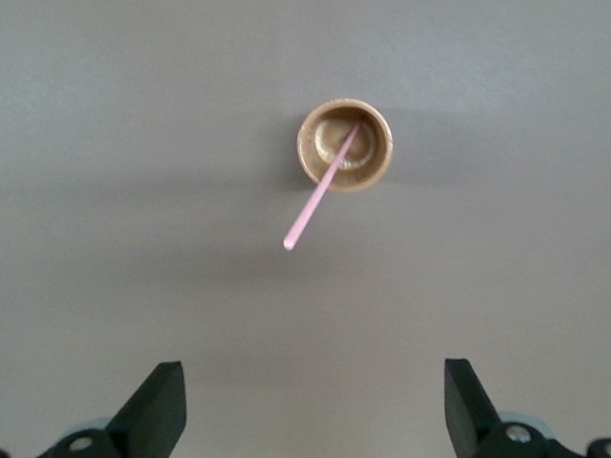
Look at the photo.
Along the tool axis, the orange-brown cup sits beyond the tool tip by 35 cm.
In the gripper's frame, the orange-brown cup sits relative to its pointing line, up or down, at 9 cm up.
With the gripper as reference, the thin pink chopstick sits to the left.
